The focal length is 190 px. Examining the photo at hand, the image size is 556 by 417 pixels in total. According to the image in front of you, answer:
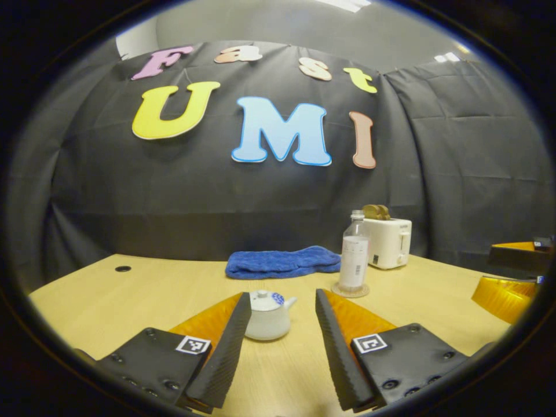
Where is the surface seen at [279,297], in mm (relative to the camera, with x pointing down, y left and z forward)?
(142, -2, 232)

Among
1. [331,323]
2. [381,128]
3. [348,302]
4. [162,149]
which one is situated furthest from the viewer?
[381,128]

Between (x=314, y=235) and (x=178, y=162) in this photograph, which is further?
(x=314, y=235)

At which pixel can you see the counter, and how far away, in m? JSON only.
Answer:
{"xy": [141, 289], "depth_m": 0.305}

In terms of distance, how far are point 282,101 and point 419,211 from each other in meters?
0.872

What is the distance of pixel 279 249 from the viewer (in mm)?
652

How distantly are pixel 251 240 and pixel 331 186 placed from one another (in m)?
0.380

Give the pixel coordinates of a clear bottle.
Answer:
[355,254]

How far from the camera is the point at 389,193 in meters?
0.778

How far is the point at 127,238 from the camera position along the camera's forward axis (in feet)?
1.721

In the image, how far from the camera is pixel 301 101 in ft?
2.268

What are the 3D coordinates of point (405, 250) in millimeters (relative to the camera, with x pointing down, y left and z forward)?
(145, -398, 464)

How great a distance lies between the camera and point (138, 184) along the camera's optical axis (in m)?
0.529

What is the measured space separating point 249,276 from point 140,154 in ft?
2.039

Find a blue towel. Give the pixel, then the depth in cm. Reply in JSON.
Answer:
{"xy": [284, 263], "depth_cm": 50.9}

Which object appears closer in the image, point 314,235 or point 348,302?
point 348,302

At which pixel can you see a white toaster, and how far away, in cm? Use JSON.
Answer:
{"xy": [387, 241], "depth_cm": 47.2}

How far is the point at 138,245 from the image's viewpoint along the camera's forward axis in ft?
1.765

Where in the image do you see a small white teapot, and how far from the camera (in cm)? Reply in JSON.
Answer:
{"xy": [268, 315], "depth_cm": 20.5}

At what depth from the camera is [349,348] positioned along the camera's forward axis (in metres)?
0.060

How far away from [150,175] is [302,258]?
2.048 ft

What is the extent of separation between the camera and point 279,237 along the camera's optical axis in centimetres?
65.0

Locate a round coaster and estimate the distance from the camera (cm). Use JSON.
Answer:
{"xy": [349, 289], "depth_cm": 35.9}
